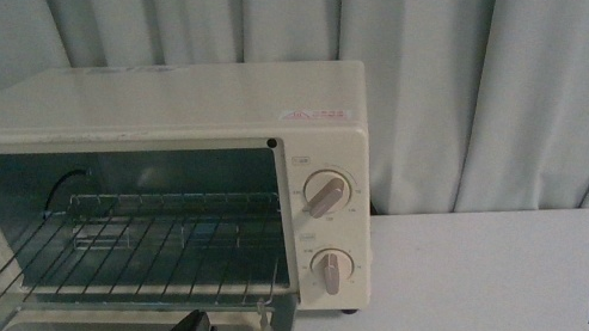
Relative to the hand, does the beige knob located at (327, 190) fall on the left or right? left
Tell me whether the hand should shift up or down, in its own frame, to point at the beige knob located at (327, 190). down
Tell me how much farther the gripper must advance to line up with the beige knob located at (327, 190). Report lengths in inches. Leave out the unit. 9
